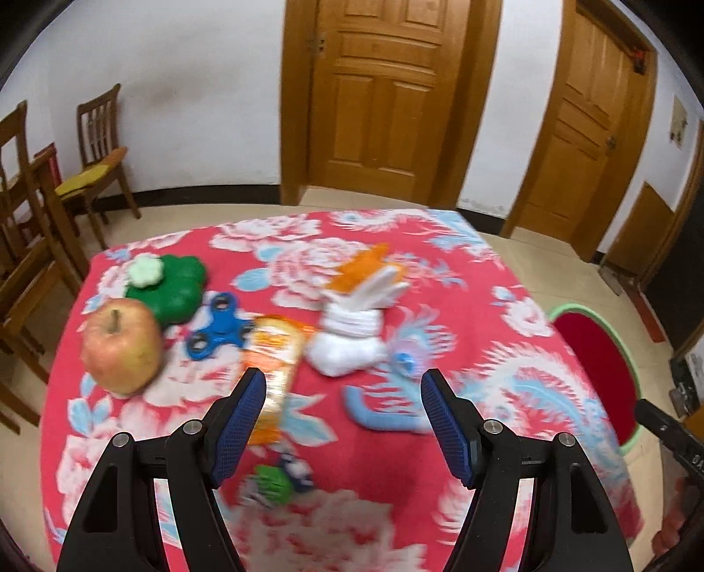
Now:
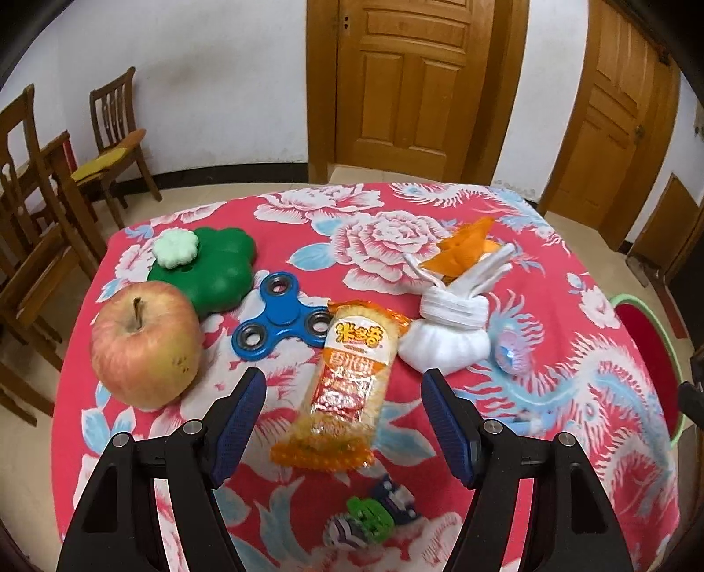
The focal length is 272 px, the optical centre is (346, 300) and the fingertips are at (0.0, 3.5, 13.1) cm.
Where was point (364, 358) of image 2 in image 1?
[273, 358]
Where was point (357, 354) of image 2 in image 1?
[268, 355]
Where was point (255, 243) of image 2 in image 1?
[206, 269]
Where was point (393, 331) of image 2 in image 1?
[300, 339]
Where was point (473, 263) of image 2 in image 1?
[362, 283]
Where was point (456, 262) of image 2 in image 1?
[351, 282]
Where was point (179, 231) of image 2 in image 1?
[149, 257]
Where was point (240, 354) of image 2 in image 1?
[190, 355]
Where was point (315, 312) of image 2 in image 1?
[245, 324]
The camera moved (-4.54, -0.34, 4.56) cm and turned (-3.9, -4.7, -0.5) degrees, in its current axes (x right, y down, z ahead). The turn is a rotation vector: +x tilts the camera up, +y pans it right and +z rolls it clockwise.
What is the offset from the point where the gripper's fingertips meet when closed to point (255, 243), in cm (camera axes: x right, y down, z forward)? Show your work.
In image 1: (206, 269)
Lens distortion: too large to triangulate
Depth ≈ 21.4 cm
Right of the camera ≈ -7.5 cm
Down from the camera ≈ -4.7 cm
Offset = (right, down, depth) − fingertips = (-7.5, -4.7, 21.4) − (0.0, 3.5, 13.1) = (-7.5, -8.2, 8.3) cm
Between the fingers? no
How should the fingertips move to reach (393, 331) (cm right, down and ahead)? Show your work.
In image 1: (300, 339)
Lens distortion: small
Corrected for the turn = (300, 339) rotated by (3.9, 4.7, 0.5) degrees = (323, 320)
Disparity in x = 323 − 393 = -70 px
Pixels from centre = 323 − 346 = -23 px
Depth = (focal length × move right − pixels from centre × move ahead) ÷ disparity = (272 × (-4.54) − (-23) × 4.56) ÷ (-70) = (-1234.88 − (-104.88)) ÷ (-70) = -1130 ÷ (-70) = 16.1 cm
Right of the camera = (x − centre x) × depth ÷ focal length = (393 − 346) × 16.1 ÷ 272 = 2.8 cm
Down from the camera = (y − centre y) × depth ÷ focal length = (331 − 300) × 16.1 ÷ 272 = 1.8 cm
Offset = (right, down, depth) − fingertips = (2.8, 1.8, 16.1) − (0.0, 3.5, 13.1) = (2.8, -1.7, 3.0) cm
Between the fingers? no
